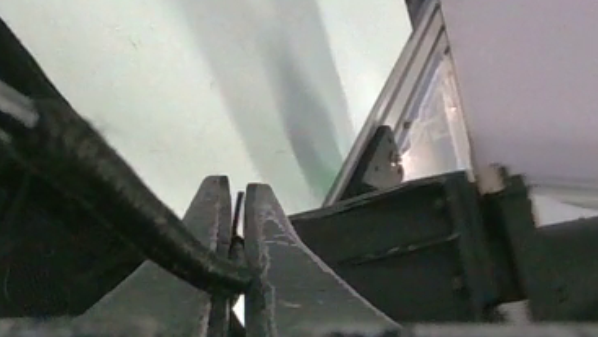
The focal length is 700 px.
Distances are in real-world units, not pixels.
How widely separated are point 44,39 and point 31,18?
12 mm

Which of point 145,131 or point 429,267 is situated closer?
point 429,267

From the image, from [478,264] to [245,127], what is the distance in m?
0.26

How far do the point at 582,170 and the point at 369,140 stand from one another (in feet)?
1.26

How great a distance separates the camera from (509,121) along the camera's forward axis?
893 millimetres

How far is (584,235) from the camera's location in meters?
0.25

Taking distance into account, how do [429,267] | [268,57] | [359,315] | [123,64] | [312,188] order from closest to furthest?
[359,315], [429,267], [123,64], [268,57], [312,188]

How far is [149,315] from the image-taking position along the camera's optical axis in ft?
0.26

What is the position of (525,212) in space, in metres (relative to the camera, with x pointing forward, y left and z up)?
(0.248, -0.077, -0.015)

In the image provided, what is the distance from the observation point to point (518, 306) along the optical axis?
24.2 cm

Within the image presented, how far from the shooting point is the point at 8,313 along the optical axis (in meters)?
0.24

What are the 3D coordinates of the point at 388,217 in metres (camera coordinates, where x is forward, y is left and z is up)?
(0.272, -0.034, -0.018)

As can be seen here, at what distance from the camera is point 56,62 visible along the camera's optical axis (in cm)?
33.7

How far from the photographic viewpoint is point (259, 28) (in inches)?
19.44

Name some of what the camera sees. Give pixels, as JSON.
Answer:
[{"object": "lace", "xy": [118, 191]}]

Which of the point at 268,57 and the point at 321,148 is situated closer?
the point at 268,57

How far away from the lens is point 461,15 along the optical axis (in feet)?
2.64

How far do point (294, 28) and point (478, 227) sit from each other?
31.5cm
